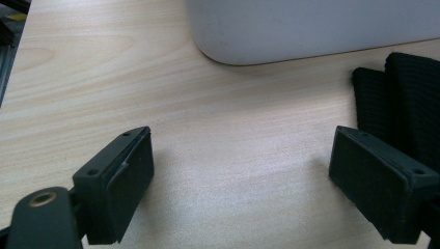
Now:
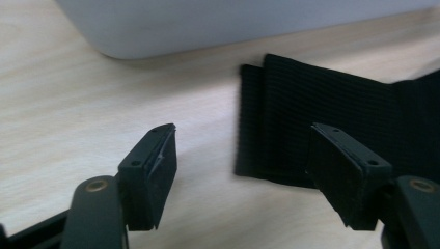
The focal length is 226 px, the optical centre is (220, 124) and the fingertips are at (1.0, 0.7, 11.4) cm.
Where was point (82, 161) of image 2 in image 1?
[188, 170]
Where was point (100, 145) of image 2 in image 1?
[208, 154]
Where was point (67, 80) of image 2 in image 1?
[175, 84]
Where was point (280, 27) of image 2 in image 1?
[405, 33]
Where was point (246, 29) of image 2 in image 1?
[369, 31]
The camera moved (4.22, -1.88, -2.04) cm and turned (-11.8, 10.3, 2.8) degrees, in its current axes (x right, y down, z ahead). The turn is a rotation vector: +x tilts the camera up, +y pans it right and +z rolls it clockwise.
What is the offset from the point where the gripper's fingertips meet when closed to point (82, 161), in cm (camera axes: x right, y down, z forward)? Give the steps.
Match in image 1: (188, 170)
Lens distortion: small
With the camera's turn undone = (188, 170) rotated by (11.8, -10.3, -2.8) degrees = (147, 126)
Shift in x = 147 - 82 = 65 px
Pixels from centre = 147 - 220 = -73 px
Depth = (focal length * move right - pixels from centre * move ahead) / shift = (226 * 4.22 - (-73) * (-2.04)) / 65 = (953.72 - 148.92) / 65 = 804.8 / 65 = 12.4 cm
Right of the camera = (x - centre x) * depth / focal length = (82 - 220) * 12.4 / 226 = -7.6 cm
Down from the camera = (y - centre y) * depth / focal length = (161 - 124) * 12.4 / 226 = 2.0 cm
Offset = (right, down, depth) - fingertips = (-7.6, 2.0, 12.4) - (1.0, 0.7, 11.4) = (-8.6, 1.3, 1.0) cm
Would the fingertips close on that exact spot? no
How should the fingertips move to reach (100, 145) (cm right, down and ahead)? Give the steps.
Match in image 1: (208, 154)
Lens distortion: small
With the camera's turn undone = (208, 154) rotated by (11.8, -10.3, -2.8) degrees = (167, 109)
Shift in x = 167 - 100 = 67 px
Pixels from centre = 167 - 220 = -53 px
Depth = (focal length * move right - pixels from centre * move ahead) / shift = (226 * 4.22 - (-53) * (-2.04)) / 67 = (953.72 - 108.12) / 67 = 845.6 / 67 = 12.6 cm
Right of the camera = (x - centre x) * depth / focal length = (100 - 220) * 12.6 / 226 = -6.7 cm
Down from the camera = (y - centre y) * depth / focal length = (145 - 124) * 12.6 / 226 = 1.2 cm
Offset = (right, down, depth) - fingertips = (-6.7, 1.2, 12.6) - (1.0, 0.7, 11.4) = (-7.7, 0.5, 1.2) cm
Would the fingertips close on that exact spot? no
